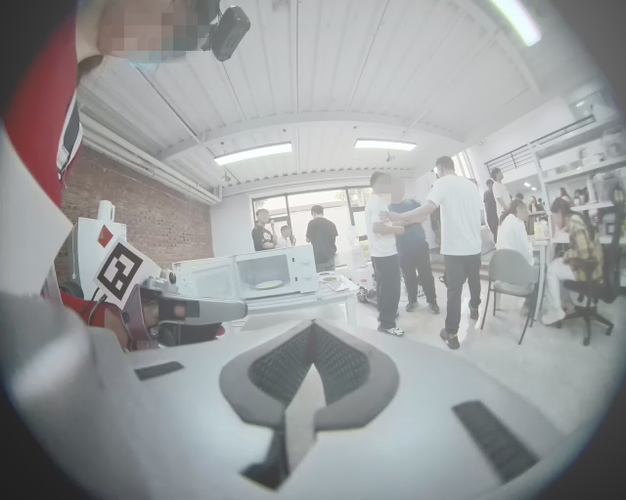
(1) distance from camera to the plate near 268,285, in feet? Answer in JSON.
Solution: {"answer_ft": 2.5}
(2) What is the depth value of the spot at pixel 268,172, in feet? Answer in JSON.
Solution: {"answer_ft": 10.3}
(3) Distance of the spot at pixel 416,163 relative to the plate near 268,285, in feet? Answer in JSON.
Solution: {"answer_ft": 14.9}
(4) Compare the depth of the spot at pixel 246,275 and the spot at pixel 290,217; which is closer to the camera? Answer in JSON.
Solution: {"answer": "spot at pixel 246,275"}
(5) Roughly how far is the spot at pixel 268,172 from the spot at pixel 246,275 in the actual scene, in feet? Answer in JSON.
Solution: {"answer_ft": 10.0}
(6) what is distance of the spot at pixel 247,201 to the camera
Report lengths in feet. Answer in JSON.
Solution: {"answer_ft": 11.4}
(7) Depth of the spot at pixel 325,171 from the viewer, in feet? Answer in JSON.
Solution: {"answer_ft": 11.4}
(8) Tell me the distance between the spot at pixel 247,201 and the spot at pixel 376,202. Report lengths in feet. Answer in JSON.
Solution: {"answer_ft": 10.6}
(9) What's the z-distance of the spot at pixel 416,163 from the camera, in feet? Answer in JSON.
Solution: {"answer_ft": 10.4}
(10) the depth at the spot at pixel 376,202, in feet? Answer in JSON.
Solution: {"answer_ft": 4.1}
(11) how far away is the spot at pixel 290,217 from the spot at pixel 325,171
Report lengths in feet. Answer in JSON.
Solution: {"answer_ft": 4.8}
